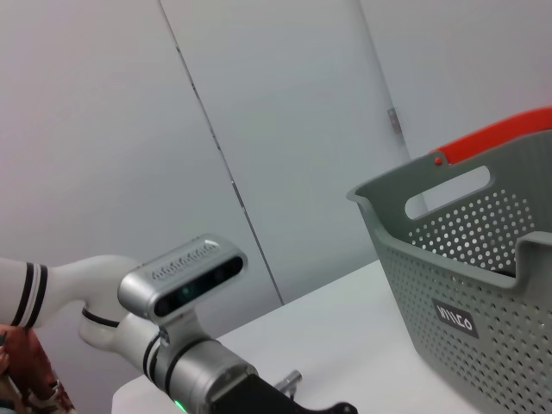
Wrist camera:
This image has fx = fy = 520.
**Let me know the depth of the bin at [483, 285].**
Roughly 351 millimetres from the viewpoint.

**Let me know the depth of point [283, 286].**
Roughly 946 millimetres from the viewpoint.

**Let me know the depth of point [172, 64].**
Roughly 838 millimetres from the viewpoint.

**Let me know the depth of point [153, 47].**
Roughly 827 millimetres from the viewpoint.

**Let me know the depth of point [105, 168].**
Roughly 854 millimetres from the viewpoint.

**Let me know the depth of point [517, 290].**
Roughly 320 millimetres from the viewpoint.

